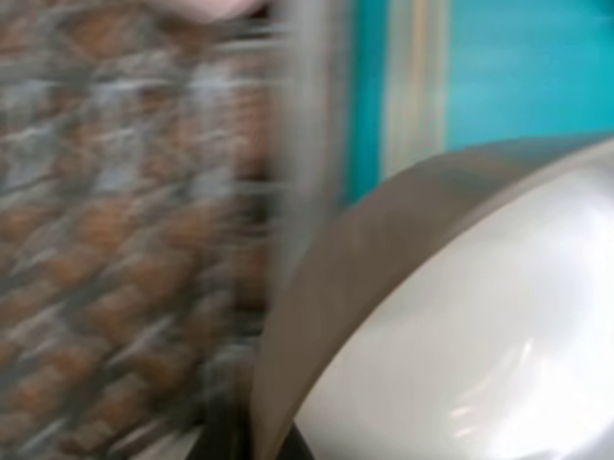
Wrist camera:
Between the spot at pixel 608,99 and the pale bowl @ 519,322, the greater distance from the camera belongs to the spot at pixel 608,99.
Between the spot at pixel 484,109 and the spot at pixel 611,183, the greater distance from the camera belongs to the spot at pixel 484,109.
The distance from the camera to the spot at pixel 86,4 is 28 cm.
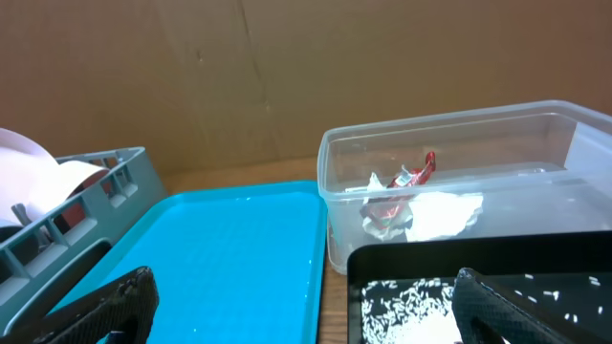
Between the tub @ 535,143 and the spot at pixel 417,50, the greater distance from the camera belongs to the spot at pixel 417,50.
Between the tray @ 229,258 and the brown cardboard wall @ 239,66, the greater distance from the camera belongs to the brown cardboard wall.
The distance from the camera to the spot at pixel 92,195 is 42 cm.
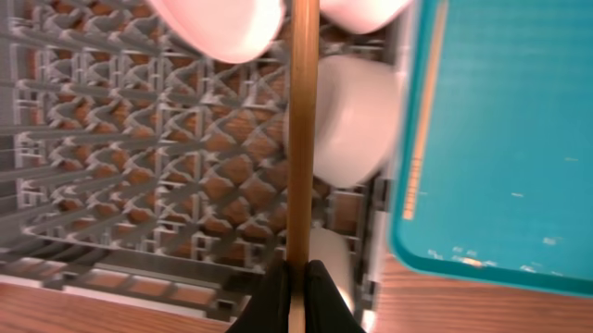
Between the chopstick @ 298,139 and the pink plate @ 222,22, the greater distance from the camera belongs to the pink plate.
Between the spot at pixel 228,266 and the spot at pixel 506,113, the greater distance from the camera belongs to the spot at pixel 228,266.
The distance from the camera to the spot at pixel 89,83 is 38 cm.
